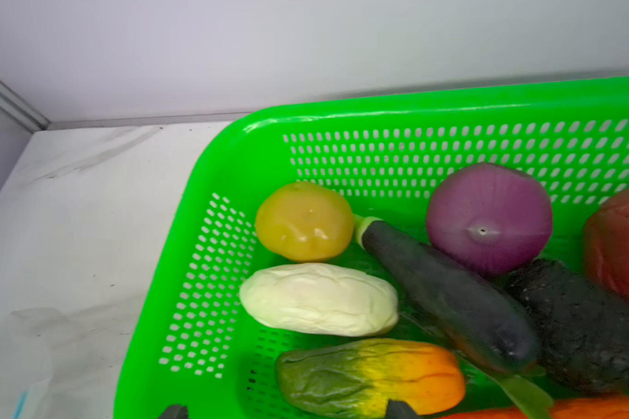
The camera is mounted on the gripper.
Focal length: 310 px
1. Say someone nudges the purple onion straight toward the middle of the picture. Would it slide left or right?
left
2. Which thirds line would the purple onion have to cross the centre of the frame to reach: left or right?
left
